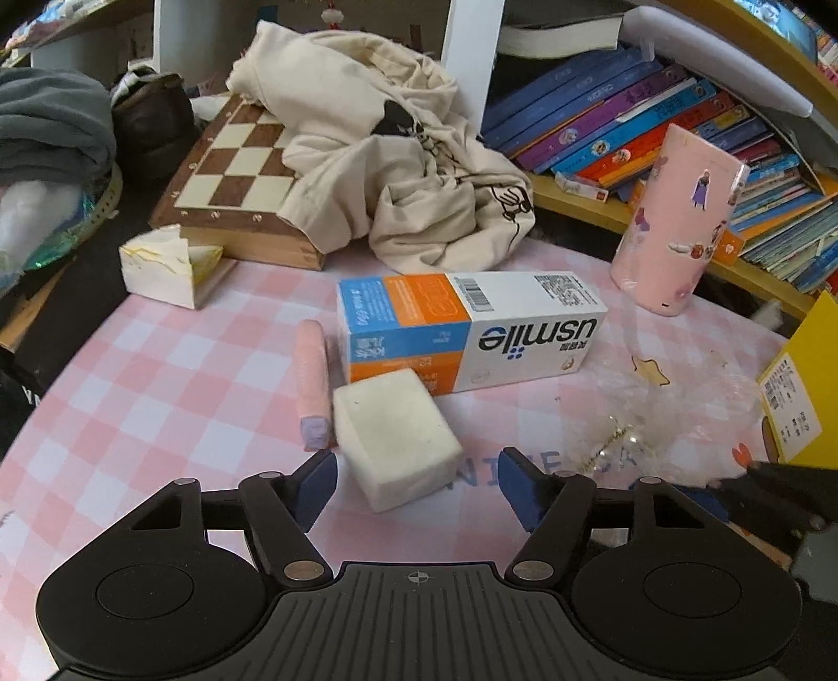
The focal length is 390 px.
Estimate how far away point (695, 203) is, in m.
0.235
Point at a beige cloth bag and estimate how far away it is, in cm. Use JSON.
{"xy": [388, 166], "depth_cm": 24.6}
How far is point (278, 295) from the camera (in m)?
0.255
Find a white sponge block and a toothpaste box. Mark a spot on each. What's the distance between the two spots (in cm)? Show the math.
White sponge block: pixel (403, 452), depth ≈ 15.7 cm
Toothpaste box: pixel (466, 332), depth ≈ 18.3 cm
Gap across the image ≈ 5.9 cm
Depth gap = 18.3 - 15.7 = 2.6 cm
Distance = √(gap across the image² + depth gap²) = √(5.9² + 2.6²) = 6.4 cm
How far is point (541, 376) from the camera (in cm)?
22.9
